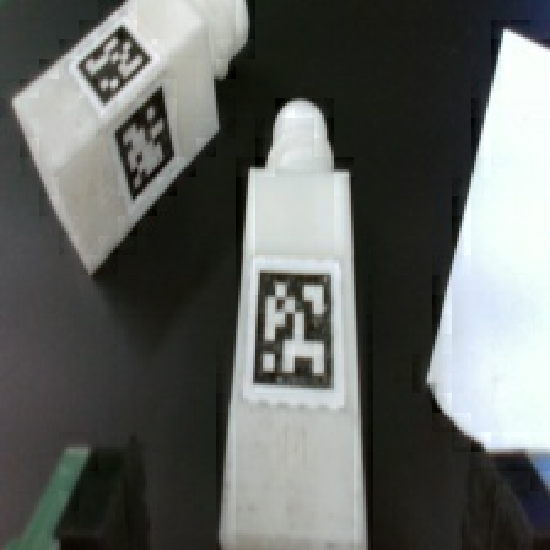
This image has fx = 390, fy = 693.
What's nearer the camera in this picture, the spot at pixel column 222, row 190 or the spot at pixel column 330, row 465? -> The spot at pixel column 330, row 465.
What's the distance to the spot at pixel column 195, row 138 from the camera position? -> 16.3 cm.
I want to know how far the spot at pixel column 320, row 394 is from the camera. -> 9.2 cm.
From the camera, how far is the spot at pixel column 232, row 470? -> 8.7 cm.
Depth of the spot at pixel column 153, row 484 from the viewer? -> 11.5 cm.
Straight-line distance, the spot at pixel column 173, row 79 to the spot at pixel column 153, row 484? -> 8.2 cm.
Please give distance of the spot at pixel column 195, row 138 from the spot at pixel column 232, row 470. -> 9.7 cm.
